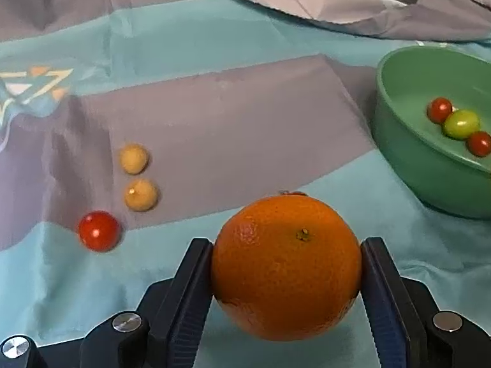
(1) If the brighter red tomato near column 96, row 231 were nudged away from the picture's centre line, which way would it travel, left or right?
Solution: Left.
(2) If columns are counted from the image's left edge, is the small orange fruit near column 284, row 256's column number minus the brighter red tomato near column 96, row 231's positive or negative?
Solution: Positive.
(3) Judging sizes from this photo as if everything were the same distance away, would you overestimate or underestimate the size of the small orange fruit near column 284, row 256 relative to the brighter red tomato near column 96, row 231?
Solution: Overestimate.
